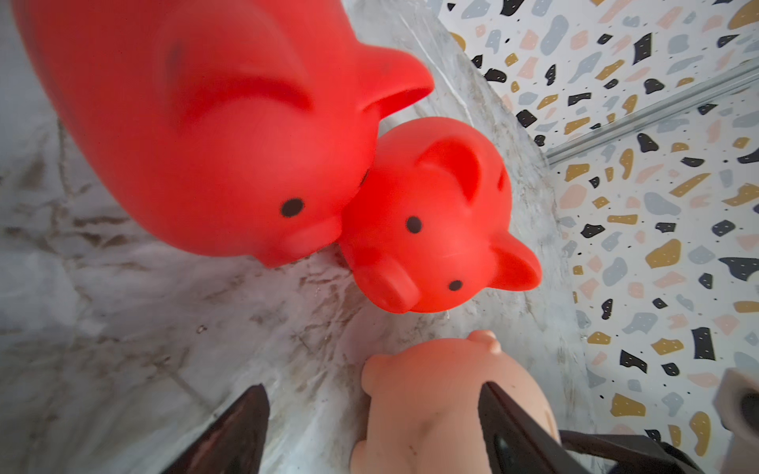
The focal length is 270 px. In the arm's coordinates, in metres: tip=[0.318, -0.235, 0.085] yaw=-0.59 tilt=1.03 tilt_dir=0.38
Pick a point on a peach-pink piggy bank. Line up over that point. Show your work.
Peach-pink piggy bank: at (423, 386)
Where the gripper would land: (284, 377)
Offset right in the picture ≈ 0.042 m
Offset up in the picture ≈ -0.002 m
Picture right, in the arm's axes = (cos(yaw), sin(yaw)) = (cos(-0.59), sin(-0.59)) = (0.831, -0.556)
Picture up, in the arm's axes = (-sin(yaw), cos(yaw)) = (0.556, 0.831)
Move = offset right × picture right + offset up × picture up = 0.042 × (0.831, -0.556) + (-0.002) × (0.556, 0.831) = (0.034, -0.025) m
Target = tip + move = (0.318, -0.235) + (0.034, -0.025) = (0.352, -0.260) m
Length of the move = √(0.034² + (-0.025)²) = 0.042 m
Lined up before the move (within 0.02 m)? 0.042 ≥ 0.02, so no
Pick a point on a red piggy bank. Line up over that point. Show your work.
Red piggy bank: at (222, 104)
Where the gripper would land: (284, 377)
Offset right in the picture ≈ -0.065 m
Offset up in the picture ≈ 0.063 m
Picture right, in the arm's axes = (cos(yaw), sin(yaw)) = (cos(-0.59), sin(-0.59)) = (0.831, -0.556)
Picture up, in the arm's axes = (-sin(yaw), cos(yaw)) = (0.556, 0.831)
Move = offset right × picture right + offset up × picture up = -0.065 × (0.831, -0.556) + 0.063 × (0.556, 0.831) = (-0.019, 0.088) m
Target = tip + move = (0.318, -0.235) + (-0.019, 0.088) = (0.299, -0.147) m
Length of the move = √((-0.019)² + 0.088²) = 0.090 m
Lined up before the move (within 0.02 m)? 0.090 ≥ 0.02, so no
